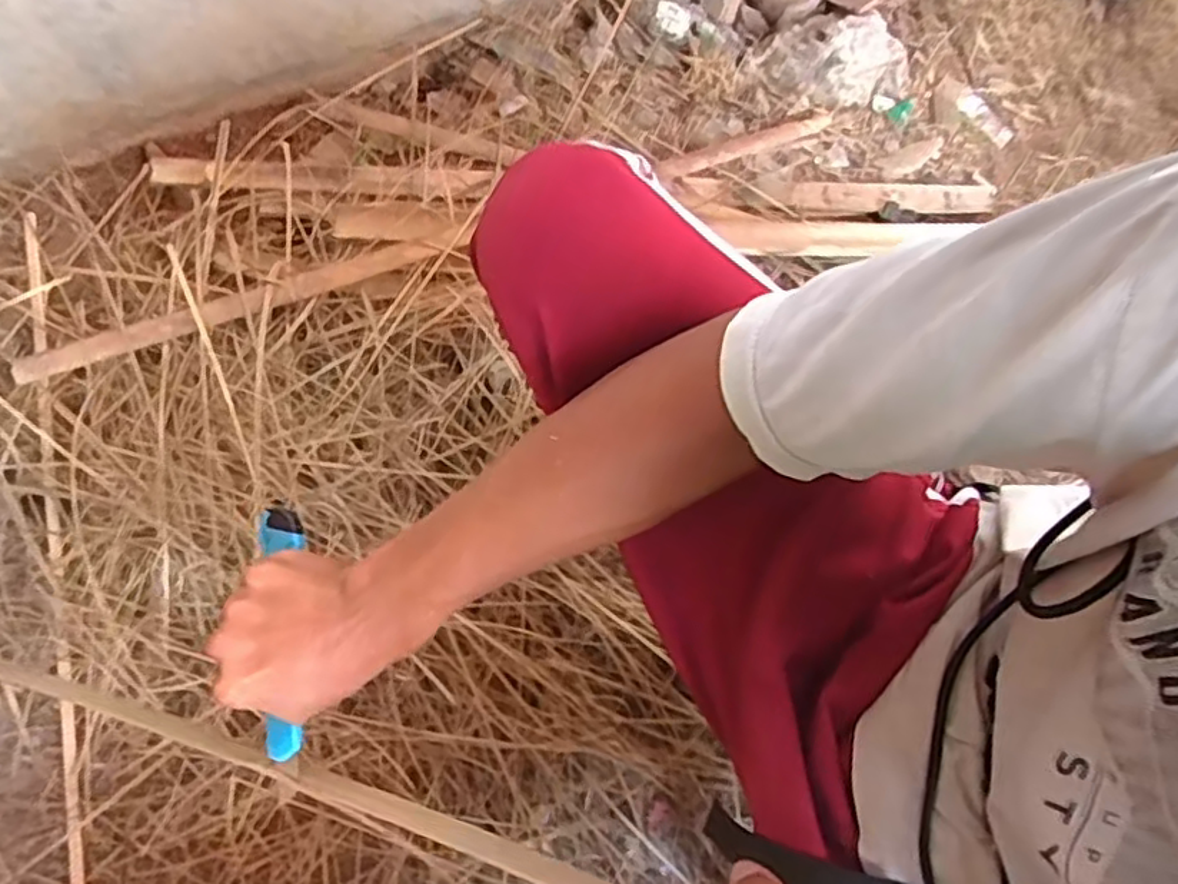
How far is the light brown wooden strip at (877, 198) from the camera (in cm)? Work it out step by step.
Endpoints: (784, 199), (995, 198)
True size ≈ 23.5 cm
Apparent size = sqrt((995 - 784)^2 + (199 - 198)^2) = 211 px
Focal length ≈ 800 px
Distance = focal length * true size / apparent size = 800 * 23.5 / 211 = 89.1 cm
